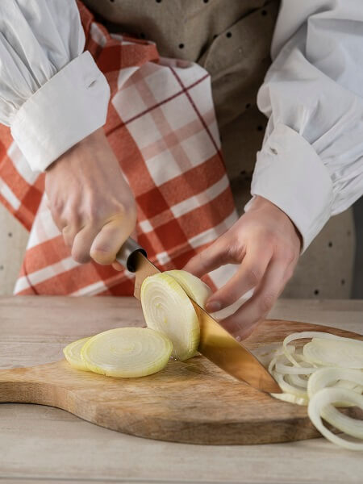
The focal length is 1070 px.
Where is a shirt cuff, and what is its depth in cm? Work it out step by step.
Pixel: (294, 181)
Opposite edges: (272, 132), (317, 234)
Size in the image = √((317 - 272)² + (234 - 132)²) = 111 px
Real size ≈ 11.1 cm
Depth = focal length · real size / size in the image = 1070 · 11.1 / 111 = 107.0 cm
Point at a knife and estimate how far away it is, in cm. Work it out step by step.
Pixel: (208, 328)
Opposite edges: (121, 248), (281, 391)
Size in the image = √((281 - 121)² + (391 - 248)²) = 215 px
Real size ≈ 18.9 cm
Depth = focal length · real size / size in the image = 1070 · 18.9 / 215 = 94.1 cm
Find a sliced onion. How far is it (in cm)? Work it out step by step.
Pixel: (127, 352)
Opposite edges: (81, 355), (172, 348)
Size in the image = √((172 - 81)² + (355 - 348)²) = 91 px
Real size ≈ 8.0 cm
Depth = focal length · real size / size in the image = 1070 · 8.0 / 91 = 94.1 cm
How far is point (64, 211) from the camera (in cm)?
103.7
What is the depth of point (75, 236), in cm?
104.0
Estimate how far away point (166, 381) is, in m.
0.938
